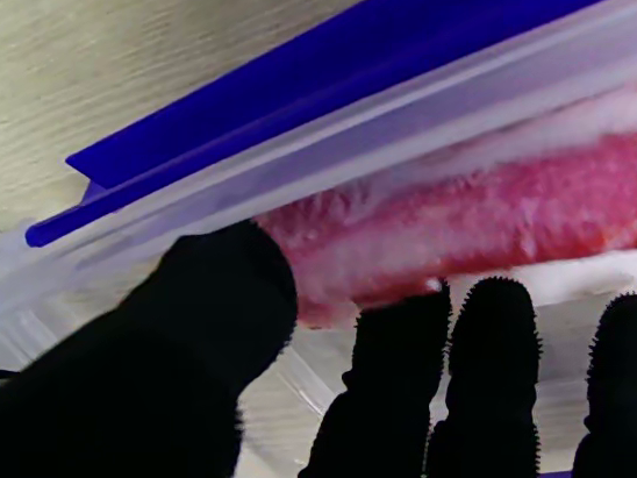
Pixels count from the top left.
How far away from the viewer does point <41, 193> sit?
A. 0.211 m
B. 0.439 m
A
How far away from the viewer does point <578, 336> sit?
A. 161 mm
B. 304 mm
A
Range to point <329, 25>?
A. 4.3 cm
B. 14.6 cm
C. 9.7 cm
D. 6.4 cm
B
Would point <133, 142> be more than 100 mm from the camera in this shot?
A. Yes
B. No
A
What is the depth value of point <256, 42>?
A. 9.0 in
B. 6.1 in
B
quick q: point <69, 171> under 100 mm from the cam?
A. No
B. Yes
A
